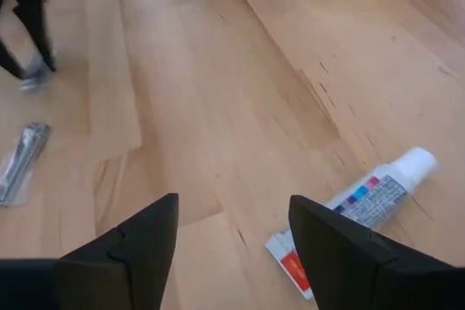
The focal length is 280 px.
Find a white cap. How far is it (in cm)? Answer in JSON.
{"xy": [417, 163], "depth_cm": 15.2}
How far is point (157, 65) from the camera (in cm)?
27.7
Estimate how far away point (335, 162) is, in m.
0.182
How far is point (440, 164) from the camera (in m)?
0.165
